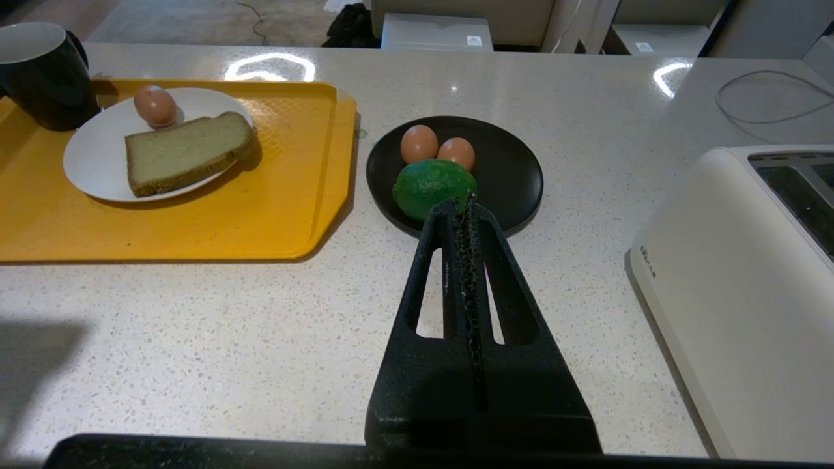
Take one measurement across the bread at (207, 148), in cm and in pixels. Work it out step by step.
Real span ≈ 13.5 cm
Endpoints: (127, 168), (254, 137)
Span in pixels = √((254 - 127)² + (168 - 137)²) = 131 px
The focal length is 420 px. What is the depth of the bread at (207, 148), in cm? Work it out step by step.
Distance = focal length · real span / span in pixels = 420 · 13.5 / 131 = 43.3 cm
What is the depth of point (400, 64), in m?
0.646
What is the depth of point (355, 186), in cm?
48.2
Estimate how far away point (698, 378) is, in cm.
32.4
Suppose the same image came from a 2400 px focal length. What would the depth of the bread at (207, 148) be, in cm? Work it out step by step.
Distance = focal length · real span / span in pixels = 2400 · 13.5 / 131 = 247.3 cm
